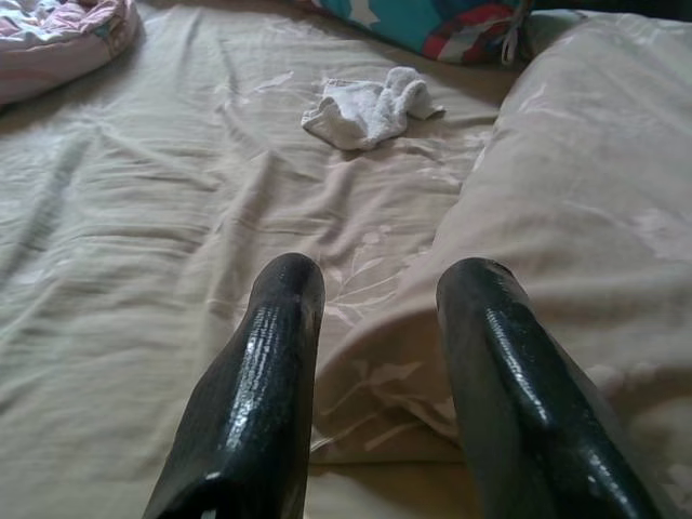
camera to the fluffy white cloth at (368, 107) distance pls
Tell me briefly. The distance from the camera to the fluffy white cloth at (368, 107) is 48.9 cm.
camera to the point at (625, 136) distance pls
Tell me briefly. The distance from the camera to the point at (625, 136) is 31.5 cm.
camera to the point at (561, 93) distance pls
Tell me briefly. The distance from the camera to the point at (561, 93) is 38.2 cm.
